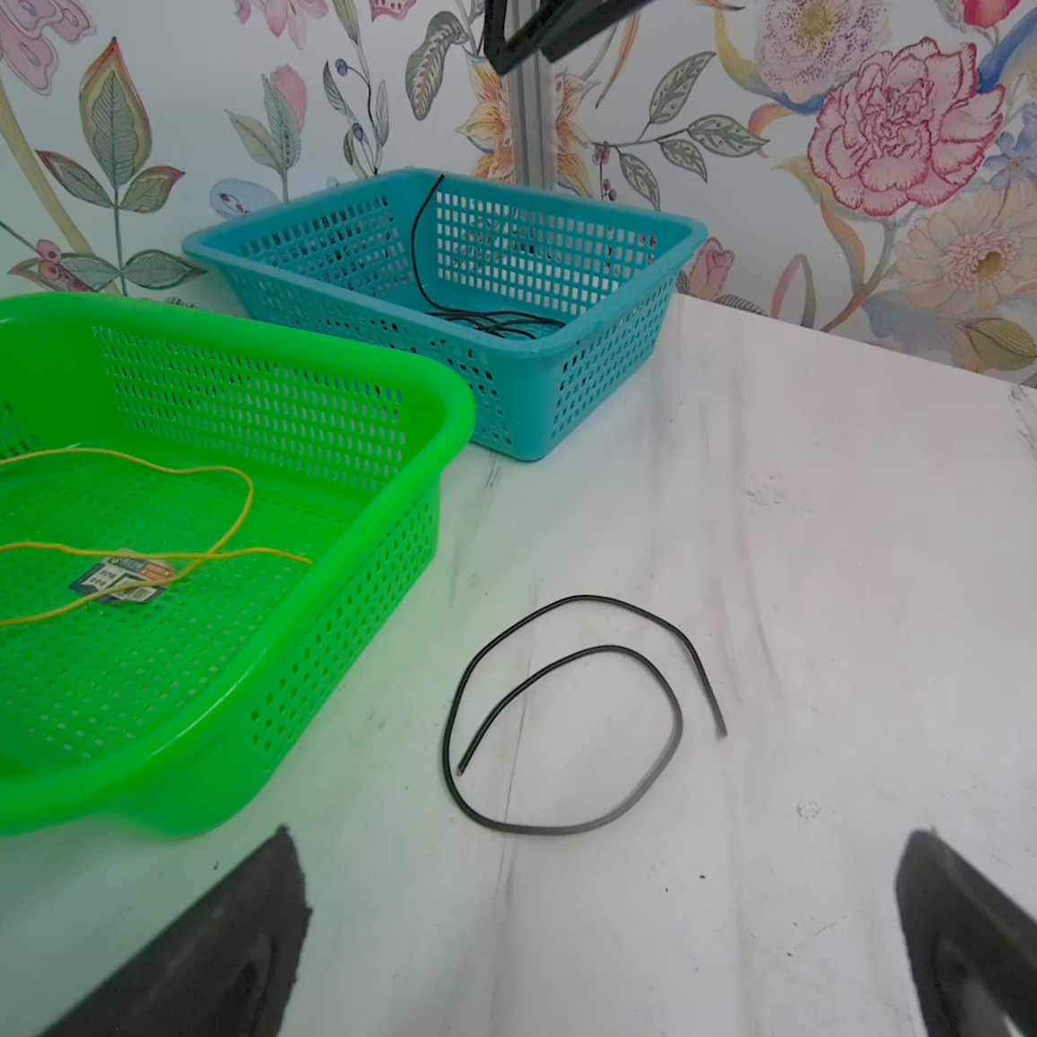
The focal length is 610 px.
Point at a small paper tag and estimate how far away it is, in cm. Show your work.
Pixel: (116, 568)
Edges: (78, 579), (170, 579)
Size in pixels = 170 − 78 = 92 px
Real size ≈ 5.3 cm
Depth = focal length × real size ÷ size in pixels = 610 × 5.3 ÷ 92 = 35.1 cm
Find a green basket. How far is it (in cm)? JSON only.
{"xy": [44, 717], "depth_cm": 28.6}
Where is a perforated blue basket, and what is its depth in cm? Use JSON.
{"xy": [512, 249], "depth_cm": 59.9}
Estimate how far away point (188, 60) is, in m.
0.450
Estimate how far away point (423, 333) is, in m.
0.370
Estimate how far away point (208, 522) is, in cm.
38.4
